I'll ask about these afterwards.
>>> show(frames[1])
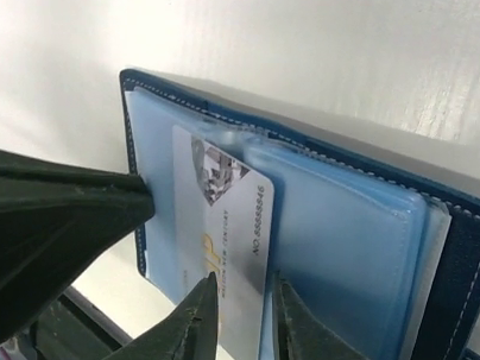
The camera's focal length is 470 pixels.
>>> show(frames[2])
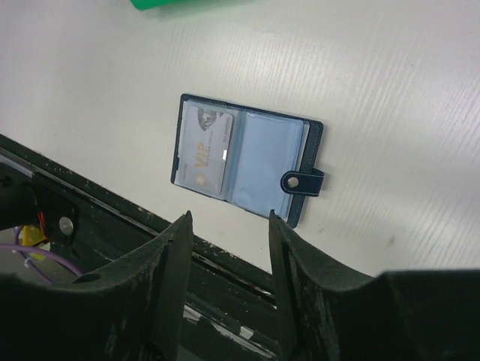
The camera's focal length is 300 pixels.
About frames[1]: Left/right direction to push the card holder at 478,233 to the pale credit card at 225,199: left.
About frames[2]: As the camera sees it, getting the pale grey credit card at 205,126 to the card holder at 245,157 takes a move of 4.1 cm to the right, 3.4 cm down and 1.2 cm back.
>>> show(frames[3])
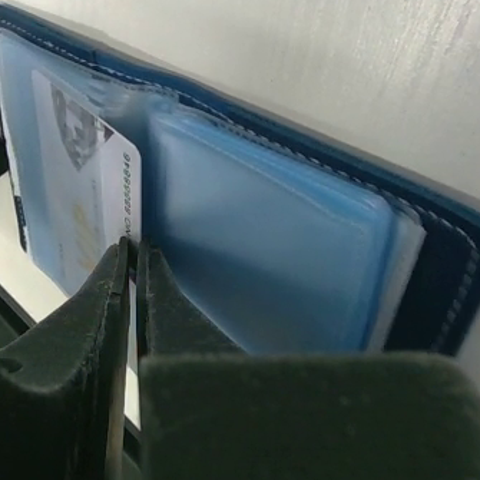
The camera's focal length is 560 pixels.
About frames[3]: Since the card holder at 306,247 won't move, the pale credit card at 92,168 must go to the right in the image to meet it.
